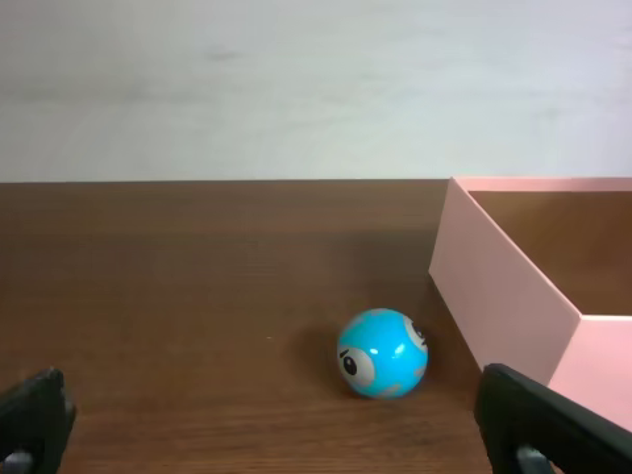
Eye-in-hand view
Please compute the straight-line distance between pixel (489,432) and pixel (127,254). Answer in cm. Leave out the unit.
41.2
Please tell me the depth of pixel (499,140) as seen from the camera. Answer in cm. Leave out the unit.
63.9
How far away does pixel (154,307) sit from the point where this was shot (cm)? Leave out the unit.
36.3
